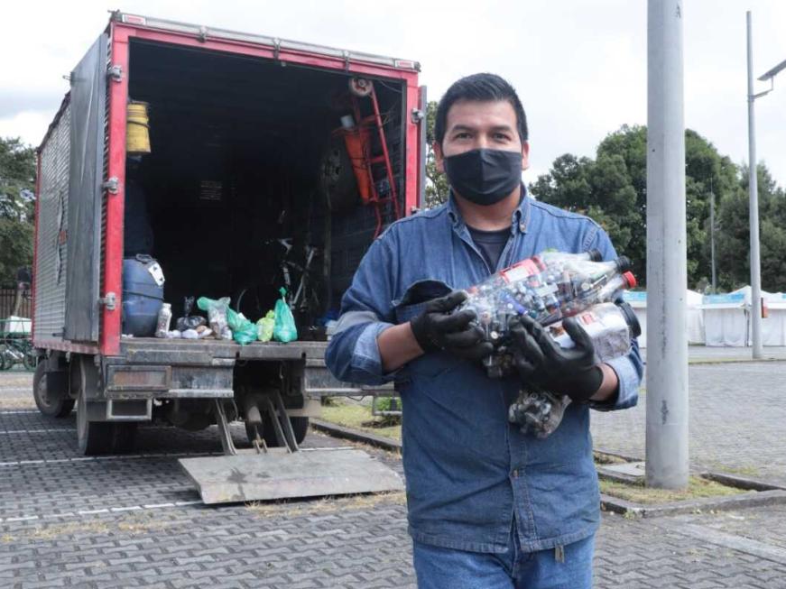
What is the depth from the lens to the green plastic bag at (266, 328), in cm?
760.7
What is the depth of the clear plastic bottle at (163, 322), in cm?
751.6
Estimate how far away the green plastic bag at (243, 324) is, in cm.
756.2
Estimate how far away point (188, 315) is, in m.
7.754
